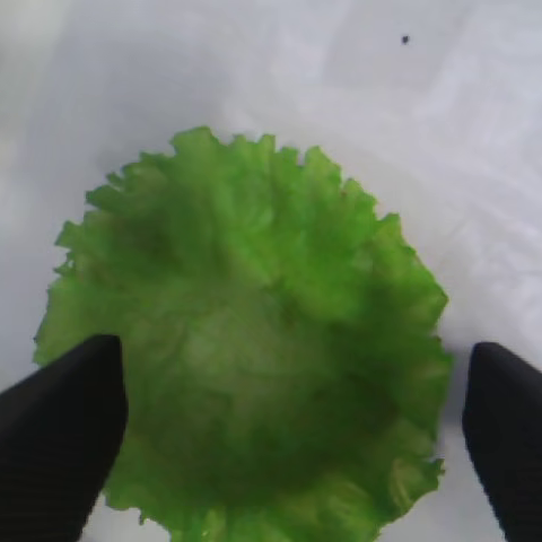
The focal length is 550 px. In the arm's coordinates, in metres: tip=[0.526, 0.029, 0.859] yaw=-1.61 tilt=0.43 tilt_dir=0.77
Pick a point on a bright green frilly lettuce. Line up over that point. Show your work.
Bright green frilly lettuce: pixel (273, 311)
Spot straight below the gripper: (324, 346)
Gap right in the image ~ -0.014 m
Gap up in the image ~ 0.007 m
Image right, in the arm's axes = (cos(yaw), sin(yaw)) = (cos(-1.61), sin(-1.61)) = (-0.039, -0.999)
Image up, in the arm's axes = (-sin(yaw), cos(yaw)) = (0.999, -0.039)
Move = gap right * image right + gap up * image up = -0.014 * (-0.039, -0.999) + 0.007 * (0.999, -0.039) = (0.008, 0.014) m
New position = tip + move = (0.526, 0.029) + (0.008, 0.014) = (0.534, 0.043) m
Distance to move = sqrt(0.008**2 + 0.014**2) = 0.016 m
Lined up before the move (within 0.02 m)? 0.016 < 0.02, so yes
